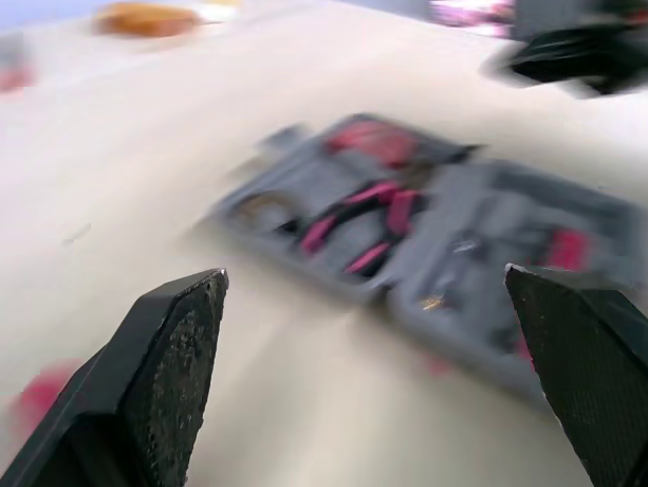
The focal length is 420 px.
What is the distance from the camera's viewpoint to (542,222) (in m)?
0.276

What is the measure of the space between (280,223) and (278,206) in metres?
0.018

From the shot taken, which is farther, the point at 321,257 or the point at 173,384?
the point at 321,257

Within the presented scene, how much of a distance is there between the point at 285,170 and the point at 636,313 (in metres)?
0.252

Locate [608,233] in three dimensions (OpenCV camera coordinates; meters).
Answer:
(0.190, -0.007, 0.272)

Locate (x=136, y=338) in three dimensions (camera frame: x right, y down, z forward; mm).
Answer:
(-29, 15, 64)

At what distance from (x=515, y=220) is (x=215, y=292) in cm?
23.8

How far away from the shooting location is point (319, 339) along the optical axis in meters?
0.212

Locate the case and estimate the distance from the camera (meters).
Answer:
[433, 250], 0.243 meters

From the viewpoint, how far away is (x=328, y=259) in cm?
23.4

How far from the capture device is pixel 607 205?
28.9 cm

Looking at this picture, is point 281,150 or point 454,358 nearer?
point 454,358

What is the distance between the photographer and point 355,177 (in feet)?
0.977

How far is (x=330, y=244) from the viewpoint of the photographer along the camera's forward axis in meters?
0.244

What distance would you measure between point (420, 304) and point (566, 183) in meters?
0.172

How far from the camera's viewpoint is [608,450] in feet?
0.214

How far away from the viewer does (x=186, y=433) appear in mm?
72
